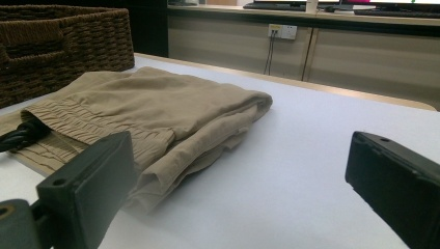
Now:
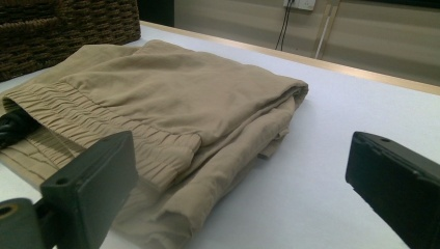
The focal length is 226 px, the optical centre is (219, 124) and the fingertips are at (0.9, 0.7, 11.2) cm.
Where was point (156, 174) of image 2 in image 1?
[137, 156]
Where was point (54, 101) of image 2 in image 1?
[61, 112]
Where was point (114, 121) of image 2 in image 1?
[108, 126]
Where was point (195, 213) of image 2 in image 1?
[162, 172]
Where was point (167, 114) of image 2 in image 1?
[151, 120]
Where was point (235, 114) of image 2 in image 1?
[202, 116]
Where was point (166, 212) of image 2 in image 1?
[143, 175]
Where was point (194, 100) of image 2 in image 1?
[175, 110]
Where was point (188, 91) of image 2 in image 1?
[170, 105]
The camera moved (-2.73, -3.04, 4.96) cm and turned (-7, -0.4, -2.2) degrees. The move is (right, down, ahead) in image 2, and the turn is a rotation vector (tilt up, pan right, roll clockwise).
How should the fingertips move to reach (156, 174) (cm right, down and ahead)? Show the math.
Same point in image 1: (137, 156)
Lens distortion: small
Without the rotation = (137, 156) rotated by (7, 0.4, 2.2) degrees = (139, 125)
Shift in y = 125 - 174 = -49 px
Pixels from centre = 125 - 124 = 1 px
Depth = (focal length × move down - pixels from centre × move ahead) / shift = (226 × (-3.04) - 1 × 4.96) / (-49) = (-687.04 - 4.96) / (-49) = -692 / (-49) = 14.1 cm
Right of the camera = (x - centre x) × depth / focal length = (156 - 219) × 14.1 / 226 = -3.9 cm
Down from the camera = (y - centre y) × depth / focal length = (174 - 124) × 14.1 / 226 = 3.1 cm
Offset = (right, down, depth) - fingertips = (-3.9, 3.1, 14.1) - (0.9, 0.7, 11.2) = (-4.8, 2.4, 2.9) cm
Would the fingertips close on that exact spot? no
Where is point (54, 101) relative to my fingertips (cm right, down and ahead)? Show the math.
Same point in image 1: (61, 112)
Lens distortion: small
Without the rotation = (61, 112) rotated by (7, 0.4, 2.2) degrees = (62, 78)
Shift in y = 78 - 101 = -23 px
Pixels from centre = 78 - 124 = -46 px
Depth = (focal length × move down - pixels from centre × move ahead) / shift = (226 × (-3.04) - (-46) × 4.96) / (-23) = (-687.04 - (-228.16)) / (-23) = -458.88 / (-23) = 20.0 cm
Right of the camera ≈ -14.8 cm
Down from the camera ≈ -2.1 cm
Offset = (right, down, depth) - fingertips = (-14.8, -2.1, 20.0) - (0.9, 0.7, 11.2) = (-15.7, -2.8, 8.8) cm
Would the fingertips close on that exact spot? no
